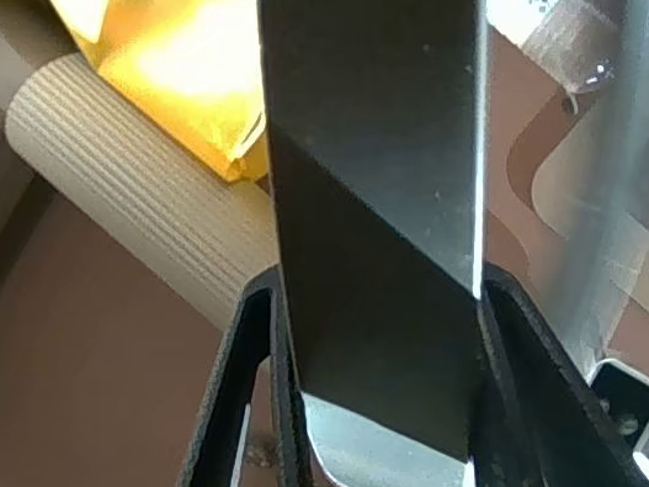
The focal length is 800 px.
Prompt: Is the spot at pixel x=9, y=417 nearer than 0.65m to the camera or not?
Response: No.

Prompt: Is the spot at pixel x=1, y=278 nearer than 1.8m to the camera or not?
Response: Yes.

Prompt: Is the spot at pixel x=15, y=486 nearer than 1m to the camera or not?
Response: No.

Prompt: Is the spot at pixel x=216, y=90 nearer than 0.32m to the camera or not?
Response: No.

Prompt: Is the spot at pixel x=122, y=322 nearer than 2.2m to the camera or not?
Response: Yes.

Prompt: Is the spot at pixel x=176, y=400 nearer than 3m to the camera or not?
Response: Yes.

